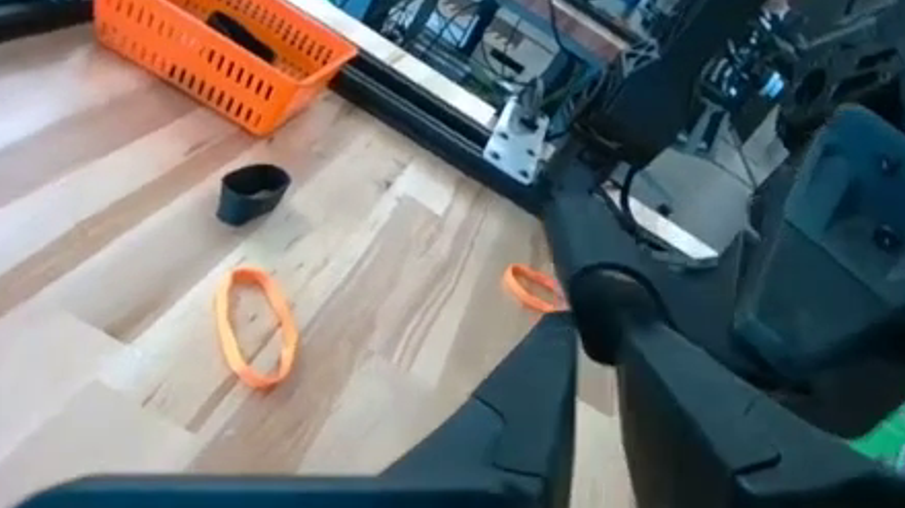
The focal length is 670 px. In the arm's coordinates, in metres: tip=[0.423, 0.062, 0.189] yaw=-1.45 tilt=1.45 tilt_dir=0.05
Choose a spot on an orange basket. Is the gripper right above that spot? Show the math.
Orange basket: at (159, 23)
Where the gripper would land: (602, 343)
Error right in the image ≈ -0.214 m
Error up in the image ≈ 0.347 m
Image right, in the arm's axes = (cos(yaw), sin(yaw)) = (cos(-1.45), sin(-1.45)) = (0.121, -0.993)
Image up, in the arm's axes = (-sin(yaw), cos(yaw)) = (0.993, 0.121)
Move = error right × image right + error up × image up = -0.214 × (0.121, -0.993) + 0.347 × (0.993, 0.121) = (0.319, 0.254) m
New position = tip + move = (0.423, 0.062) + (0.319, 0.254) = (0.742, 0.316) m
Length of the move = √(0.319² + 0.254²) = 0.408 m
Lined up (within 0.02 m)? 0.408 ≥ 0.02, so no
